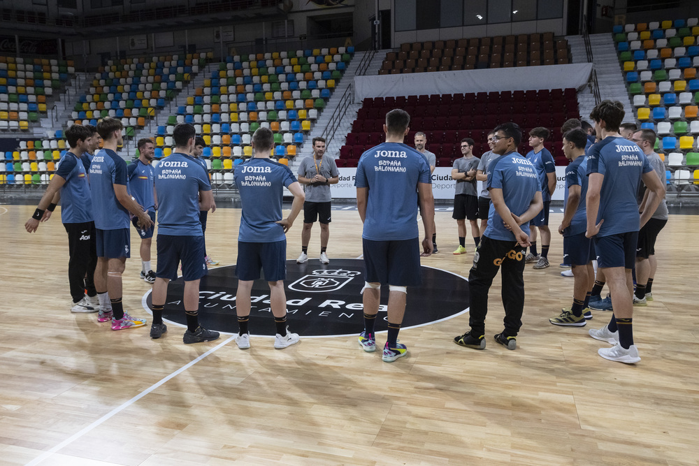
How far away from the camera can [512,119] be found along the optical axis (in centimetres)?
1569

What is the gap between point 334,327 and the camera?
4.52 meters

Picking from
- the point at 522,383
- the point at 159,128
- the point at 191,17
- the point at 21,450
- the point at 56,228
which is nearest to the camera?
the point at 21,450

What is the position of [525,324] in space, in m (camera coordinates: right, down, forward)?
(1.61, 0.84, 4.61)

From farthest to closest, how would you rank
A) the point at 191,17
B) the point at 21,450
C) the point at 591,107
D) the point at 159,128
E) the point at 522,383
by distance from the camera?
the point at 191,17
the point at 159,128
the point at 591,107
the point at 522,383
the point at 21,450

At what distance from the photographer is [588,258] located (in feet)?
14.7

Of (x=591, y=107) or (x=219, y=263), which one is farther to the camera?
(x=591, y=107)

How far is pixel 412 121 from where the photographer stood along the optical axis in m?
16.5

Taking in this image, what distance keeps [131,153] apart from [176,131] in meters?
16.5

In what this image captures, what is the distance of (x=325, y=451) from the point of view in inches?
102

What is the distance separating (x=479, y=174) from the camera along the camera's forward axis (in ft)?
22.7

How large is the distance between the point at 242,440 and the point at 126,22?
2706cm

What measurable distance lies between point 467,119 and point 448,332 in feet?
42.0

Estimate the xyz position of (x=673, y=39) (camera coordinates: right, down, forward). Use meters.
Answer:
(11.29, -6.75, 17.50)

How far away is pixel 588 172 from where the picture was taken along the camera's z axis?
3.66 m

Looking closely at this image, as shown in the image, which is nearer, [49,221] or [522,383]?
[522,383]

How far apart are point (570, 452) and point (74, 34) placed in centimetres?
3002

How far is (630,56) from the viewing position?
17.6 metres

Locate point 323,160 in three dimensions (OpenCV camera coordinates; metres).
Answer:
(-0.36, -0.99, 6.85)

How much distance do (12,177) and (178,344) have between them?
18.3 metres

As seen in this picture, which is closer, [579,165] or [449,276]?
[579,165]

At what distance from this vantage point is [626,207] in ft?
12.0

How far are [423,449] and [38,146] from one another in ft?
69.8
